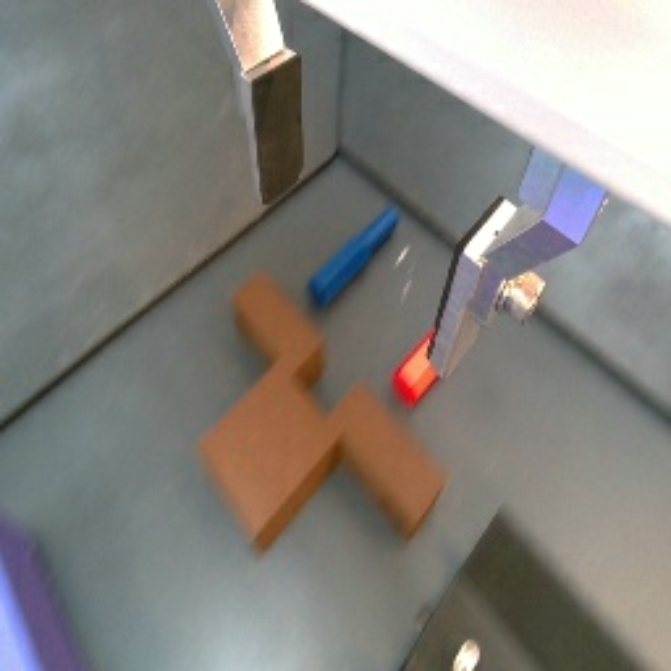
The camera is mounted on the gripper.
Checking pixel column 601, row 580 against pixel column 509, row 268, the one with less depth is pixel column 509, row 268.
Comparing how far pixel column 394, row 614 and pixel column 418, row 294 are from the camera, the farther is pixel column 418, row 294.
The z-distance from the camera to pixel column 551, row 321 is 331 millimetres.
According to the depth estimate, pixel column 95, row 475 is 280 millimetres from the camera.
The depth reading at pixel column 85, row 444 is 290 millimetres.
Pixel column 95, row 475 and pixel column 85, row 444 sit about 22 millimetres from each other.
